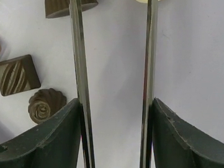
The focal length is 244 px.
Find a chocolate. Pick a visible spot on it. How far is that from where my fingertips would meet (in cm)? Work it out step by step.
Where the fingertips would meet: pixel (116, 104), depth ≈ 14.9 cm
Chocolate: pixel (17, 75), depth ≈ 17.3 cm
Ahead = object depth - fingertip depth = 17.3 - 14.9 = 2.4 cm
Right of the fingertips ≈ -7.1 cm
Down from the fingertips ≈ -1.7 cm
Straight-line distance = √(ahead² + right² + down²) = √(2.4² + (-7.1)² + (-1.7)²) = 7.7 cm
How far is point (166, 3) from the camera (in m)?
0.18
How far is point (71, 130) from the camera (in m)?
0.11
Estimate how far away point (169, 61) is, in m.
0.19
